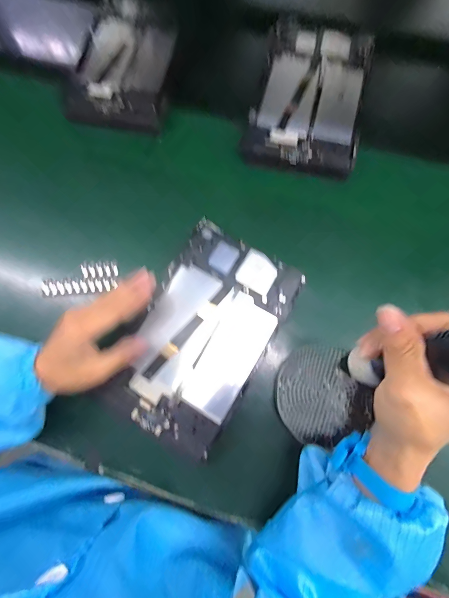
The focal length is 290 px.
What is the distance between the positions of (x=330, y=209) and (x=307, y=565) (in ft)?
1.472

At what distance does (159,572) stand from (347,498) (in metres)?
0.167

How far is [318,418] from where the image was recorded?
333mm

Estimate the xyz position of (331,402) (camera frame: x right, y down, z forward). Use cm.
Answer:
(12.3, 11.9, 33.6)

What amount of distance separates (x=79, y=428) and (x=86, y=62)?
0.541 m

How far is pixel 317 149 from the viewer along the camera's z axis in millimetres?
392

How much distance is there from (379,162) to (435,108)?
25.3 centimetres

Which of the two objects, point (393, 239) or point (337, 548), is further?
point (393, 239)

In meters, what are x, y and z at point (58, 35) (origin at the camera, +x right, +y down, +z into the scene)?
(-0.591, -0.939, 1.046)

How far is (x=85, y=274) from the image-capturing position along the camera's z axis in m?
0.389

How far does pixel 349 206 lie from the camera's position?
468 mm

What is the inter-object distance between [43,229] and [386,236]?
40.38 inches

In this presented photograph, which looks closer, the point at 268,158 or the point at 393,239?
the point at 268,158

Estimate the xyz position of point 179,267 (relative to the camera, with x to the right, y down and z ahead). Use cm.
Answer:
(-5.5, -3.8, 35.7)

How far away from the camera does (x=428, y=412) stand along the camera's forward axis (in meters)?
0.184

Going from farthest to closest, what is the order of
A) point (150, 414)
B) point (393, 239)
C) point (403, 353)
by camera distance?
point (393, 239) → point (150, 414) → point (403, 353)

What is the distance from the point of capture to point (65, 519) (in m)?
0.253

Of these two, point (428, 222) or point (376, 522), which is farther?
point (428, 222)

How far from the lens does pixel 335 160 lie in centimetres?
39.1

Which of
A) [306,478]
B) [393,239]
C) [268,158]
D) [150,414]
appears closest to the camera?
[306,478]

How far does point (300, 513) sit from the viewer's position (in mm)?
262

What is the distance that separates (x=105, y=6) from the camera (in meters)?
0.472

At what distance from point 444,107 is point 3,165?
1.027 m
